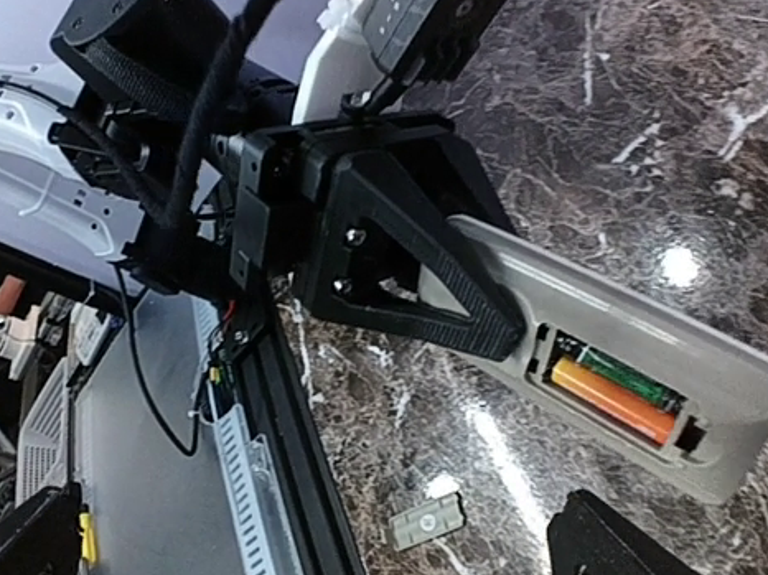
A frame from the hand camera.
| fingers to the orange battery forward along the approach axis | 49 mm |
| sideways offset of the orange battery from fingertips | right: 86 mm |
